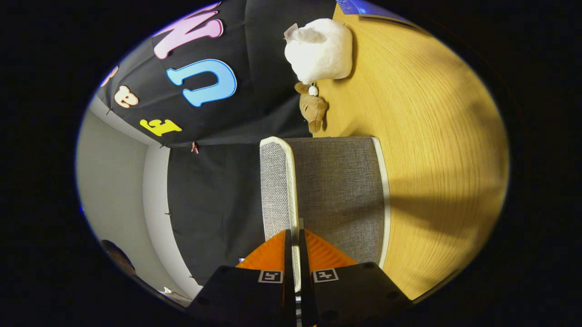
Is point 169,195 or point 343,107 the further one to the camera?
point 169,195

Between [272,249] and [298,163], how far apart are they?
11.8 cm

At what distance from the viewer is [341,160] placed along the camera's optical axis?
189 mm

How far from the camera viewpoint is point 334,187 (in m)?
0.180

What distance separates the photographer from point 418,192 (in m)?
0.144

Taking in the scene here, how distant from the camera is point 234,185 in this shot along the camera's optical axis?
1.056m

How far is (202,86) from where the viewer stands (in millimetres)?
485

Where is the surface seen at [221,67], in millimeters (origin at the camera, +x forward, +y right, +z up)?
(401, -294, 468)

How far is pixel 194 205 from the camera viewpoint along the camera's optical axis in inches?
41.14

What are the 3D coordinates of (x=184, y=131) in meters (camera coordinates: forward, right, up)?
(0.908, -0.868, 0.339)

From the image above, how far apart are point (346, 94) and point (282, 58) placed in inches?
13.53

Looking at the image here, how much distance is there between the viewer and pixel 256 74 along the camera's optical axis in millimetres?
491

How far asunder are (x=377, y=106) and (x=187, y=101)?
0.861 m

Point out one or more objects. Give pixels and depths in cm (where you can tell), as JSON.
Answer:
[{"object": "pale wall", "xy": [113, 181]}, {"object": "white plush toy", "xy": [320, 50]}, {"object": "wooden table", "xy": [436, 136]}, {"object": "small brown plush toy", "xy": [313, 108], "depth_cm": 42.8}, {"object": "grey fabric storage box", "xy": [338, 195], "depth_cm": 17.8}]

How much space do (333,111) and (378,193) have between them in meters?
0.320

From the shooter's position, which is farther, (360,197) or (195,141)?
(195,141)

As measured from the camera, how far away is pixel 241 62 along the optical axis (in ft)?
1.321

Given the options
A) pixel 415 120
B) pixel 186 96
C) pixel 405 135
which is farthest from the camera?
pixel 186 96
